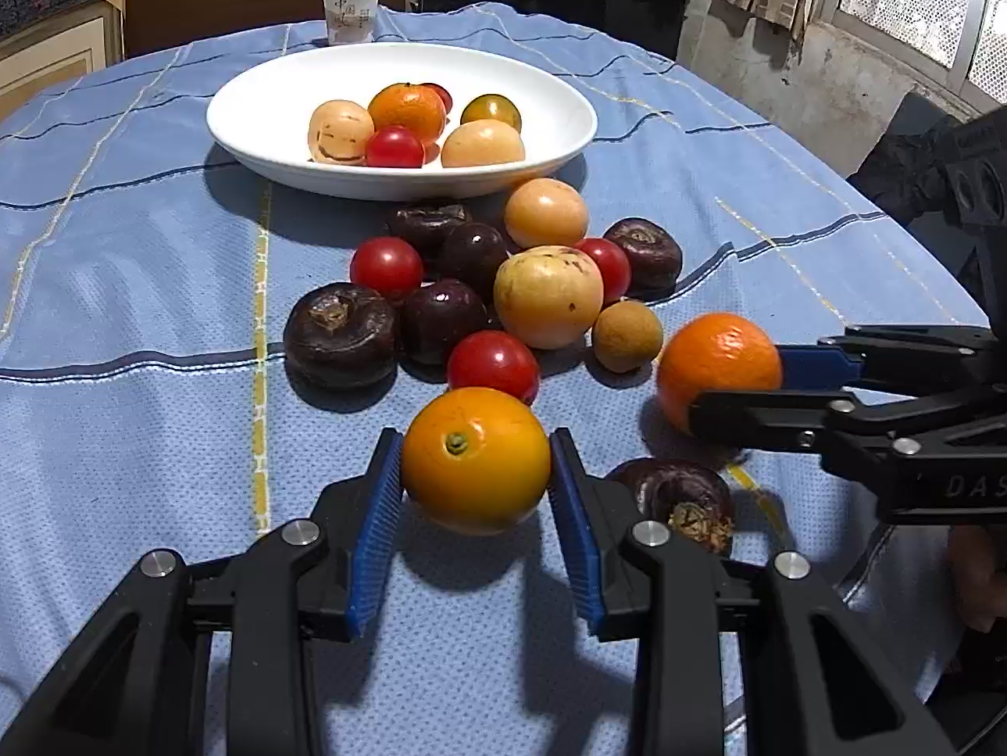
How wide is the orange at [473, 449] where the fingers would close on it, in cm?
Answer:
That'd be about 3.3 cm.
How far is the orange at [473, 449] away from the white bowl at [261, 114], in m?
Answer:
It's about 0.292 m.
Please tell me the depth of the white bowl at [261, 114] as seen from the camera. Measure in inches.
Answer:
11.2 in from the camera.
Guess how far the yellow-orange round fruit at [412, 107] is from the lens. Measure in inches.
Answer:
9.7 in.
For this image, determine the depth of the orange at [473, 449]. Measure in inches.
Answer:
3.9 in or so.
